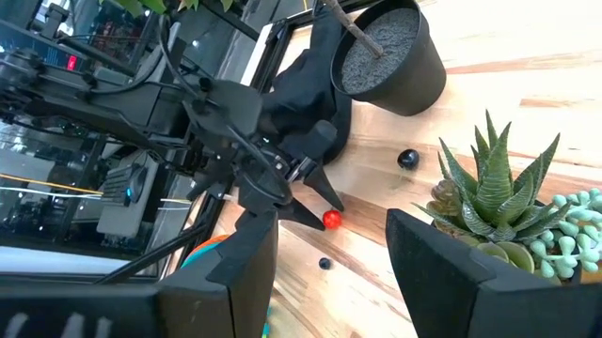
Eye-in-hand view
Relative to the jaws, the side-to-side position of the spiky plant pot located at (x=482, y=207) is 109 mm to the right.
Ignoring sideways offset, the small dark ball located at (x=408, y=159) is ahead of the fingertips along the tool axis by 238 mm.
Aligning the TCP with the small dark ball located at (x=408, y=159) requires a shift to the right.
Measured at the fingertips, my distance to the red cherry located at (x=331, y=219) is 305 mm.
